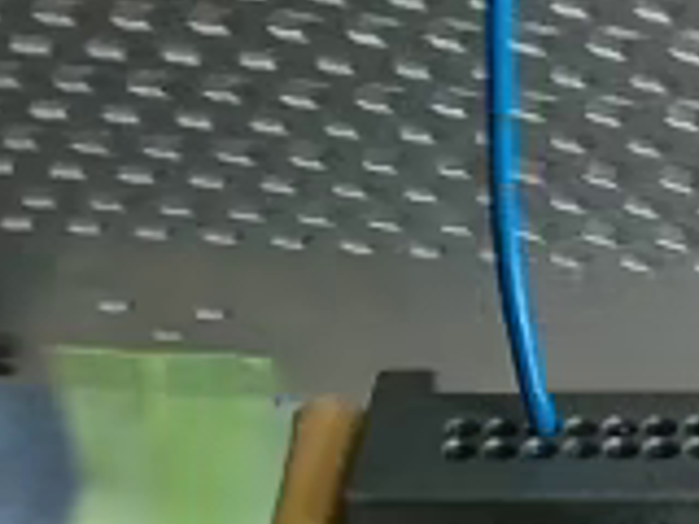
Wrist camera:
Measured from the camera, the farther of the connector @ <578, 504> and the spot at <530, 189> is the spot at <530, 189>.
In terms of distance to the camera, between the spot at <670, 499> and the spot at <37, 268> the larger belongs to the spot at <37, 268>.
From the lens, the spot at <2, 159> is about 38.3 centimetres away.
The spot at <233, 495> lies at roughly 44.2 centimetres from the camera.
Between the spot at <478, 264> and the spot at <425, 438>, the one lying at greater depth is the spot at <478, 264>.
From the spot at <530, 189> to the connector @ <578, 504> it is 24.4 centimetres.
